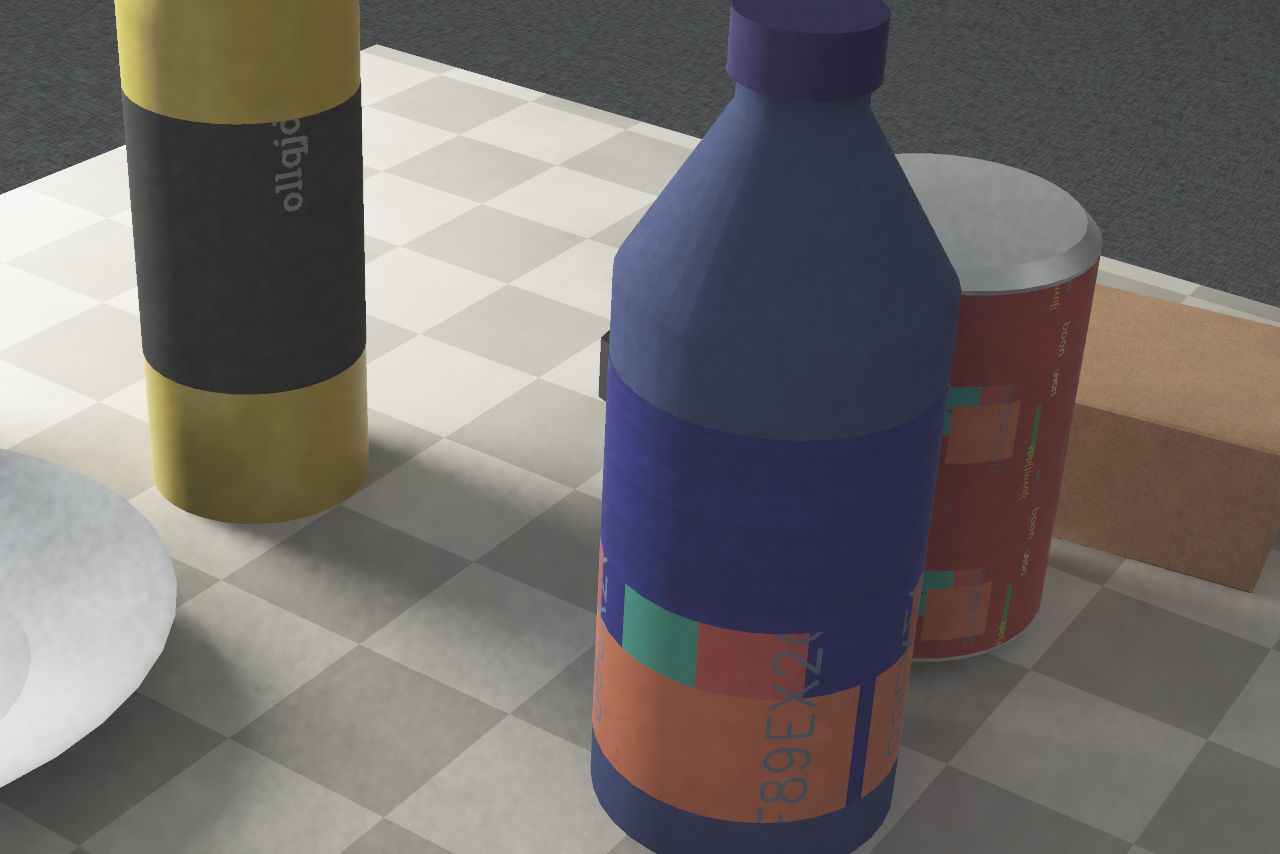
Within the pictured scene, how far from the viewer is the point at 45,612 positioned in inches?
20.23

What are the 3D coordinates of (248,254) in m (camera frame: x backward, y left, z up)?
(-0.526, 0.098, 0.043)

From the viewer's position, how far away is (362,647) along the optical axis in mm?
519

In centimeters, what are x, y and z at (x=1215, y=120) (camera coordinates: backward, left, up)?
(-287.1, -78.9, 42.0)

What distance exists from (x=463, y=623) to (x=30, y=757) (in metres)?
0.122

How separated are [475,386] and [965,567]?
0.623 feet

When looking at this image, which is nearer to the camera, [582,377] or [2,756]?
[2,756]

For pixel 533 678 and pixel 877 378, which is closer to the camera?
pixel 877 378

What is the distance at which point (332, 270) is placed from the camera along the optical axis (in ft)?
1.774

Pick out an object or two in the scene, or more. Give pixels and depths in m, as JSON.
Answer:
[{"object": "bottle", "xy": [770, 458], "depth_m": 0.401}]

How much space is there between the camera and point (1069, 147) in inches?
108.64

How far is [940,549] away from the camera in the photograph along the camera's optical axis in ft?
1.646

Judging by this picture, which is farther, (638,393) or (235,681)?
(235,681)

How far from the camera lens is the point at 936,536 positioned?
1.639 feet

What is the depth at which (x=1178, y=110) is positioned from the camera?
9.505ft

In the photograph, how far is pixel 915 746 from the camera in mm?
495

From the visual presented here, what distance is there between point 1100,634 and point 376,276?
0.282 meters

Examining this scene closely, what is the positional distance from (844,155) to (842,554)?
0.260 ft
